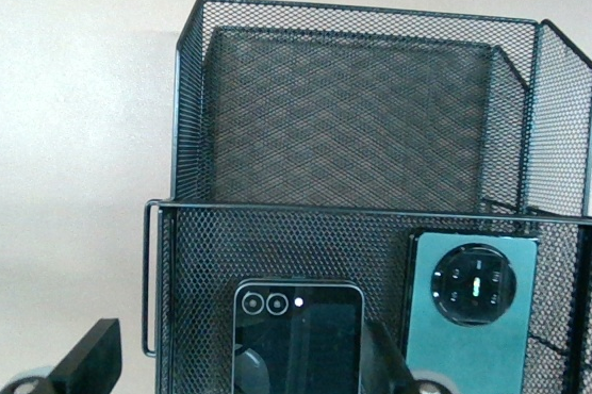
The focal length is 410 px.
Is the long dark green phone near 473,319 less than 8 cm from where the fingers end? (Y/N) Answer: N
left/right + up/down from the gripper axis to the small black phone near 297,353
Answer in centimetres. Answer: 2.6 cm right / 4.3 cm down
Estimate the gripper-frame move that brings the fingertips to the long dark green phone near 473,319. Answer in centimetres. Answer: 12.3 cm right / 2.4 cm down / 5.9 cm forward
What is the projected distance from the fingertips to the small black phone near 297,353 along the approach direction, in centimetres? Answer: 6.0 cm
